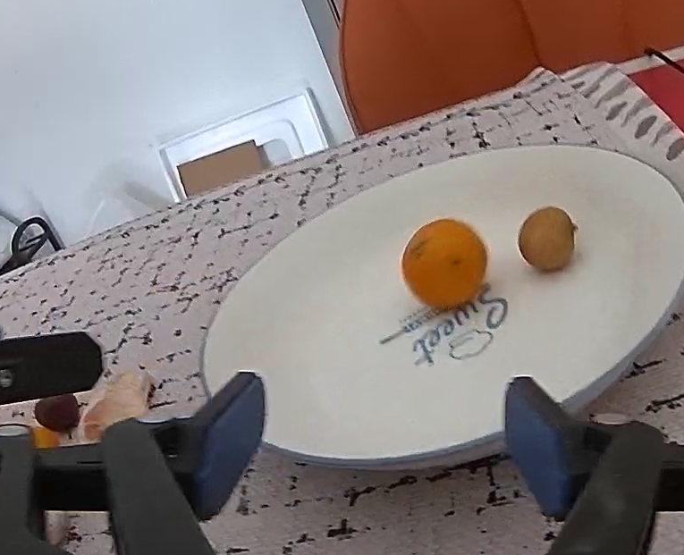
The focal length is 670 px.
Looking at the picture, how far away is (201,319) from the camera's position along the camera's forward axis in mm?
380

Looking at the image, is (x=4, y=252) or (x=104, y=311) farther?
(x=4, y=252)

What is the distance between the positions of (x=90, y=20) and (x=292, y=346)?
1695 mm

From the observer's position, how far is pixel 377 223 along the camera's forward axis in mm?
344

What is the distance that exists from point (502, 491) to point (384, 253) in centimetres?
15.8

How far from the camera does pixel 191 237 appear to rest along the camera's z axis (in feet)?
1.638

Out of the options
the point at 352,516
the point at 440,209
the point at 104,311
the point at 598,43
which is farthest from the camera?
the point at 598,43

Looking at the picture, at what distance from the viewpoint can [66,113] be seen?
1809 millimetres

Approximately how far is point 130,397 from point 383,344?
13.0cm

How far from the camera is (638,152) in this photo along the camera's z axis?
350 mm

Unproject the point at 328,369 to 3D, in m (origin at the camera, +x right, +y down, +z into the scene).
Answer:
(-0.006, 0.040, 0.291)

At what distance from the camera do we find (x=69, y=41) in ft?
5.573

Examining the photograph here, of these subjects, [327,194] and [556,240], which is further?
[327,194]

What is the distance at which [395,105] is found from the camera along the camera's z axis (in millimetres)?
719

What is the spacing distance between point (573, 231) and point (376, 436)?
12.0 cm

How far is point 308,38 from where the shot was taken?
167.3 centimetres

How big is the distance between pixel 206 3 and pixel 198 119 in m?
0.327

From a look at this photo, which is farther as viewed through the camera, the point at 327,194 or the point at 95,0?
the point at 95,0

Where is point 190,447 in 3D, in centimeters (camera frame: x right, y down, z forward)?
(-2.3, 2.5, 9.5)

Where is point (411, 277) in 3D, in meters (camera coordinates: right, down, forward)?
(0.030, 0.000, 0.284)

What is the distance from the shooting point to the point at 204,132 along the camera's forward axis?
1809mm

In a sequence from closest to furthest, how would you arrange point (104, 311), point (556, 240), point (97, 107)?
point (556, 240)
point (104, 311)
point (97, 107)

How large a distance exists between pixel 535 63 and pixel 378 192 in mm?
517
